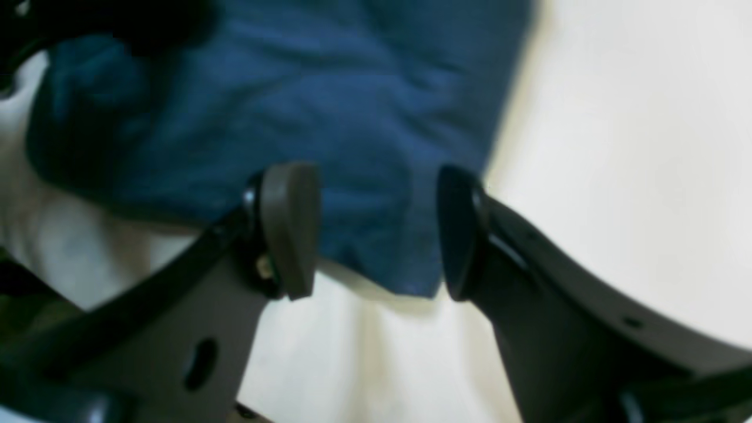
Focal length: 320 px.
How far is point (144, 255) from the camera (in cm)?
17.5
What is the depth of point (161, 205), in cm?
17.6
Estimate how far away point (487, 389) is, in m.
0.159
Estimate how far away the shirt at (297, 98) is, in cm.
18.4
